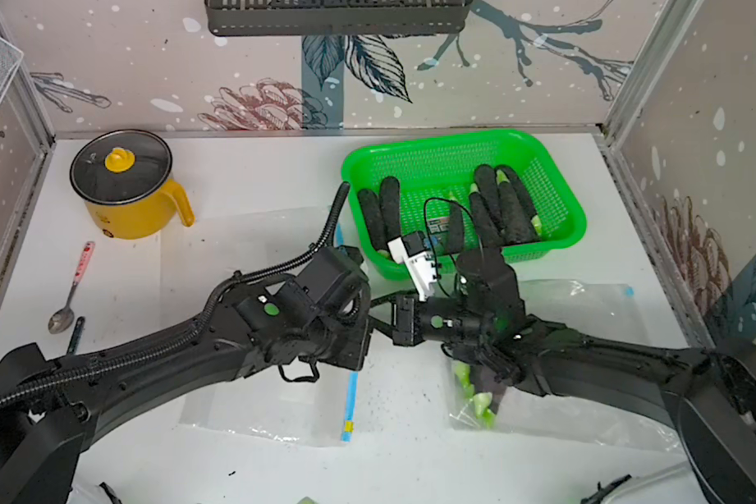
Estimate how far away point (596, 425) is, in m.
0.842
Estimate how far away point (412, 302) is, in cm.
75.4
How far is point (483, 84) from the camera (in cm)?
120.1
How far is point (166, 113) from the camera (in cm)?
122.2
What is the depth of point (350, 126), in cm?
127.5
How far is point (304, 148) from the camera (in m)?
1.254
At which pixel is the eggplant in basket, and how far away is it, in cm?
(522, 222), 101.4 cm
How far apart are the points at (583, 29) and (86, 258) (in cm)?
98.7
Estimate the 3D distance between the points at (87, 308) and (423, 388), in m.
0.553
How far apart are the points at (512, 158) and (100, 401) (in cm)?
87.4
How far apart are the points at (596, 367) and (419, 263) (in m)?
0.270
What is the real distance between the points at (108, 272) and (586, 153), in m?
0.971
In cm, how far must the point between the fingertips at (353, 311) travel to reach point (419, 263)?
11.9
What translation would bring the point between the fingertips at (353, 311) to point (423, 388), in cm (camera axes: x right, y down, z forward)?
10.9, 12.5, 4.9
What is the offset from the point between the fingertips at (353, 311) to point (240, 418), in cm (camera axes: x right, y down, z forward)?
-16.1, 15.8, 2.0
